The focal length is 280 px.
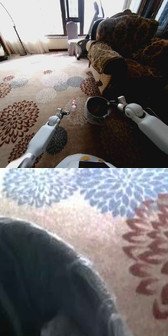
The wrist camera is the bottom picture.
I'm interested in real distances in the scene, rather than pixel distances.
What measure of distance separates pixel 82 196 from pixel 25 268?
771mm

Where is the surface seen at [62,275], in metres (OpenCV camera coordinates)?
(-0.016, 0.013, 0.215)

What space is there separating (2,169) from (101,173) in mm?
375

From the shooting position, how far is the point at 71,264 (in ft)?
0.678

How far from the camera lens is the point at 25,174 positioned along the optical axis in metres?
1.089

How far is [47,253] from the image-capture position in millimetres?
217

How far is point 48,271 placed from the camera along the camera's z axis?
22.3cm

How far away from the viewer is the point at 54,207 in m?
0.951

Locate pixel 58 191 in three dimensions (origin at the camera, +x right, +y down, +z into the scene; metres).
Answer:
(-0.086, -0.157, 1.011)

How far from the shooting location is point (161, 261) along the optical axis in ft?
2.538

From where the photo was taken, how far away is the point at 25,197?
989 mm

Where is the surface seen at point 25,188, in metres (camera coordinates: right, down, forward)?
(-0.201, -0.167, 1.031)

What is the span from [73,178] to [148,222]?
0.327 metres

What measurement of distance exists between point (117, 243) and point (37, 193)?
13.52 inches

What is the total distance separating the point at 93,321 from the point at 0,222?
96mm

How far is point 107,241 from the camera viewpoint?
834 mm

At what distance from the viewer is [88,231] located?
86.4 cm
